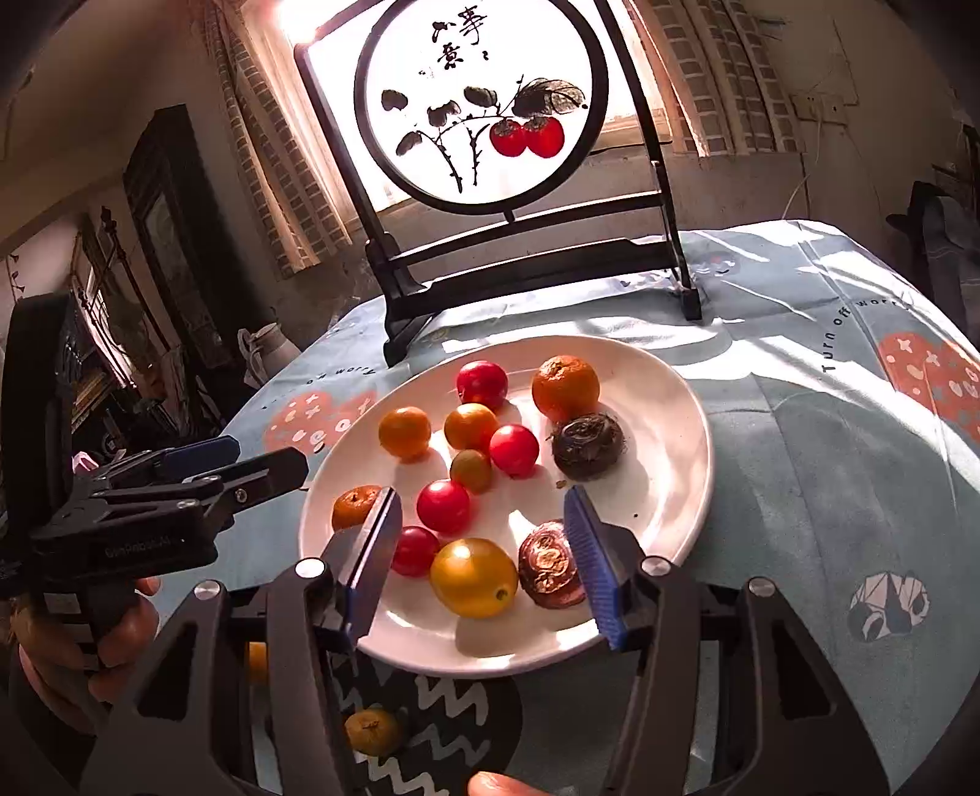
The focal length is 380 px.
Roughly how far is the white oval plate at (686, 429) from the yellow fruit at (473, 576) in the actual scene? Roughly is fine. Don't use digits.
Fourteen centimetres.
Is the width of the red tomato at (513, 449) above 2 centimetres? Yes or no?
Yes.
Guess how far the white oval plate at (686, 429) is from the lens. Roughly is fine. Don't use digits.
Nineteen centimetres.
